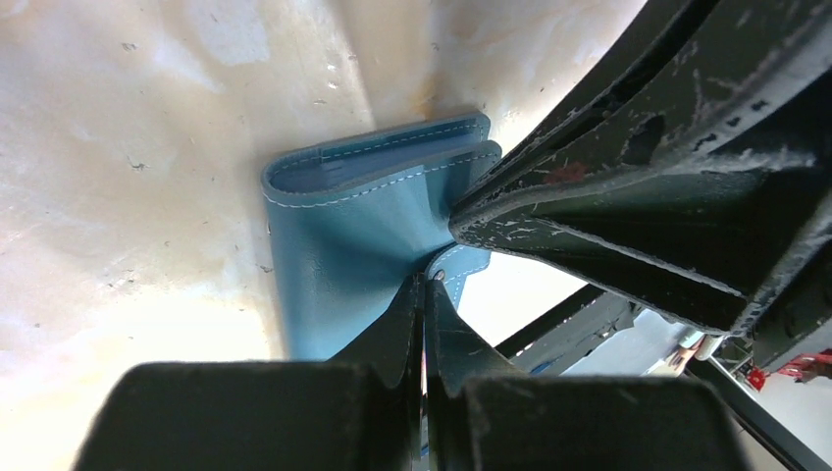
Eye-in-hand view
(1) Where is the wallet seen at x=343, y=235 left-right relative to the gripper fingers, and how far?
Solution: 2.4 cm to the left.
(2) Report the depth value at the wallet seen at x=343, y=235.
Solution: Approximately 12.7 cm.
